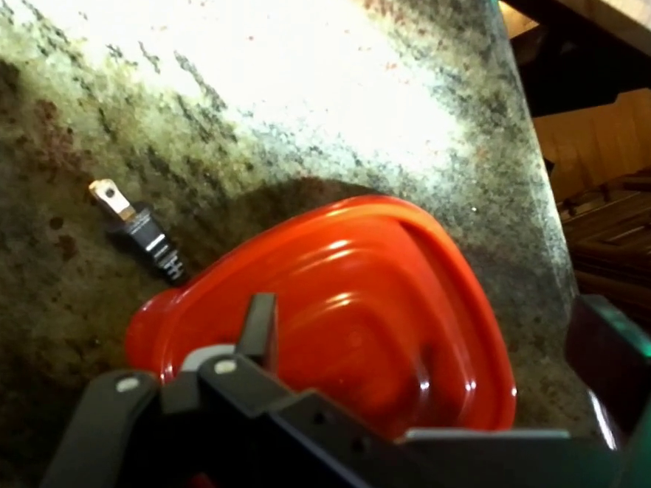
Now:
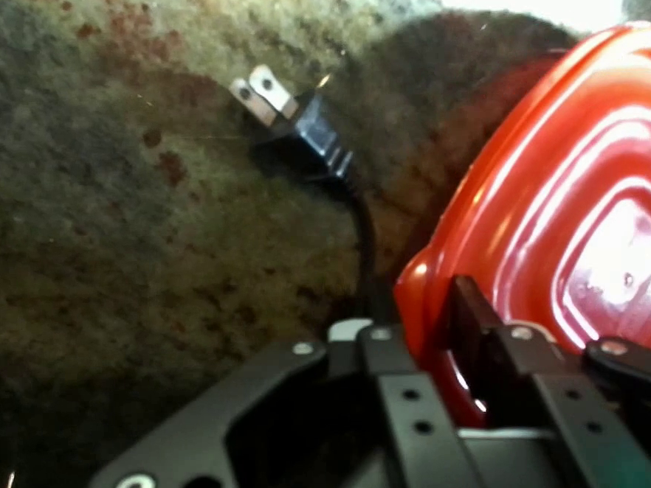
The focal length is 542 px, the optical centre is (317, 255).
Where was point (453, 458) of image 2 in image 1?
on the gripper
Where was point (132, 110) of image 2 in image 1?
[45, 201]
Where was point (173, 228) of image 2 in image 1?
[58, 291]
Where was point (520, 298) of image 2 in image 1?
hidden
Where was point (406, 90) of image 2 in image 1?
[263, 222]
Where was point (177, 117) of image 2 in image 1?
[78, 211]
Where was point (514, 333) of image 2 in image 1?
moved
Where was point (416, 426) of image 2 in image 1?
on the gripper
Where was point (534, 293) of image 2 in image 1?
hidden
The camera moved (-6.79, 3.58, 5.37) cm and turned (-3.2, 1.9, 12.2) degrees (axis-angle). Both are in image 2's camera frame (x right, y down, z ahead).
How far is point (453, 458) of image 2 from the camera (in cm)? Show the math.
Same point in image 1: it moves with the camera, so can't triangulate
Estimated depth ≈ 7.9 cm
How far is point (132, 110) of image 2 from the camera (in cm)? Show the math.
Same point in image 1: (45, 201)
Lens distortion: small
Without the rotation = (45, 201) rotated by (3.2, -1.9, -12.2) degrees = (12, 231)
Disparity in y = 231 − 110 = 121 px
Pixels from centre = 231 − 255 = -24 px
Depth = (focal length × move down − pixels from centre × move ahead) ÷ disparity = (542 × 3.58 − (-24) × 5.37) ÷ 121 = (1940.36 − (-128.88)) ÷ 121 = 2069.24 ÷ 121 = 17.1 cm
